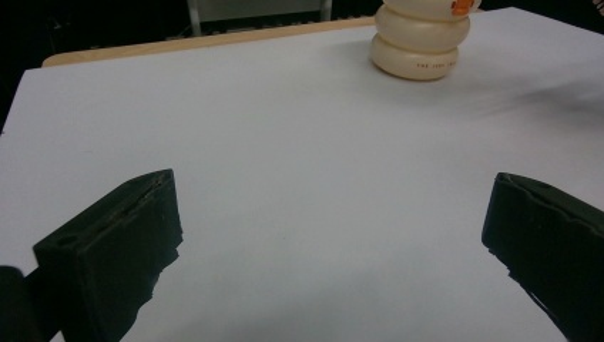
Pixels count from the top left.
**Question:** Find the depth of the cream ribbed round container at <422, 43>.
**Answer:** That's 32.2 centimeters.

**Question:** I want to know how far pixel <601, 136> is from the camera.
**Answer:** I'd say 28.7 centimeters.

**Question:** How much distance separates the camera from pixel <375, 126>?
**Answer:** Pixel <375, 126> sits about 28.3 centimeters away.

